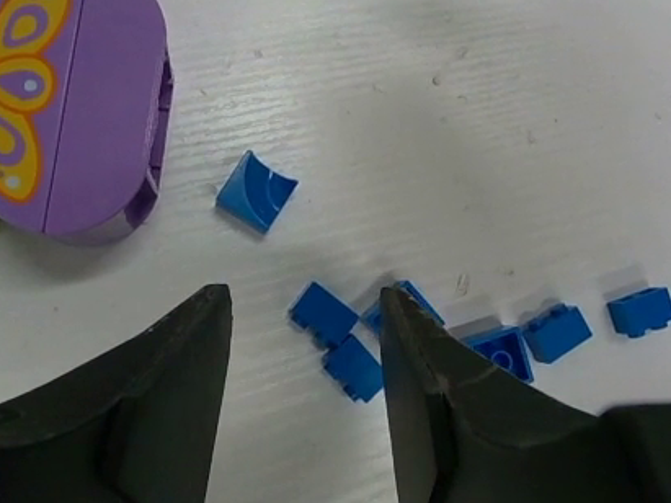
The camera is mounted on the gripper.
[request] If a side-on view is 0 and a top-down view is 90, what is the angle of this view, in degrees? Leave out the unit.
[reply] 78
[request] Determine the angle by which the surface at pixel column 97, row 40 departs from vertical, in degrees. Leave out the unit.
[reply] 89
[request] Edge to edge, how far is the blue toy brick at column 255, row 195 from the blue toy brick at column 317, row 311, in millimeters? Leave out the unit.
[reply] 18
